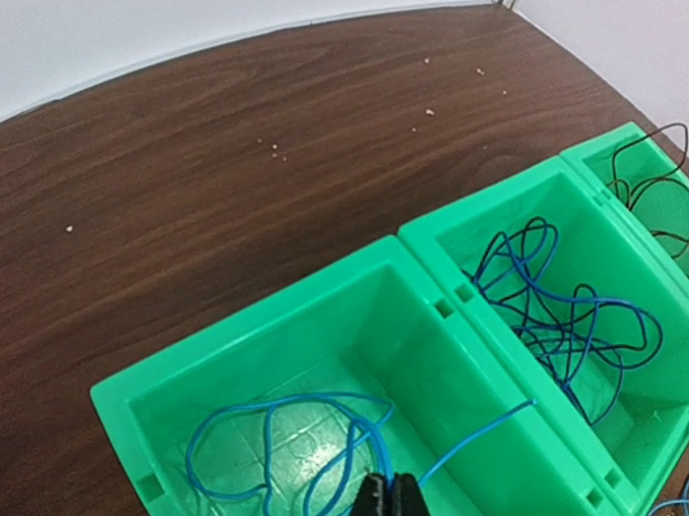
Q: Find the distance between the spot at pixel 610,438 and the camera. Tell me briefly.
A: Maybe 8 inches.
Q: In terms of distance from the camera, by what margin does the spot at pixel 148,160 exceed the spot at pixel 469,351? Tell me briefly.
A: About 5 inches further away.
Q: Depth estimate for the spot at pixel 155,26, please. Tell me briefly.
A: Close to 13 inches.
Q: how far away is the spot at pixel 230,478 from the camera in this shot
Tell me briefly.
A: The camera is 7 inches from the spot at pixel 230,478.
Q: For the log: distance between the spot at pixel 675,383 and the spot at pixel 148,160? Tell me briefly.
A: Looks like 14 inches.
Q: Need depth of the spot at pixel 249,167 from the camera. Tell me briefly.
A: Around 11 inches.
